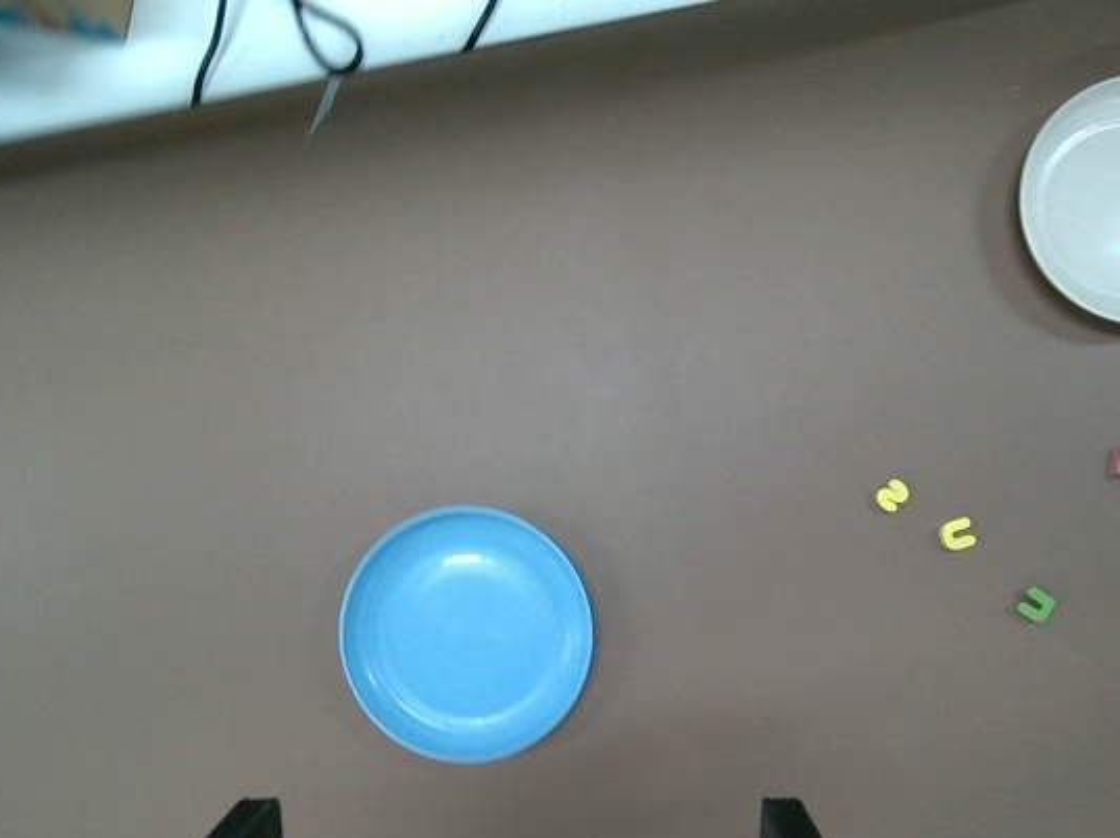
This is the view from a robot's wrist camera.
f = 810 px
### how wide the blue plate is? Reply in plain English.
Just about 196 mm.

### What is the depth value of the blue plate? Reply in plain English.
Estimated at 645 mm.

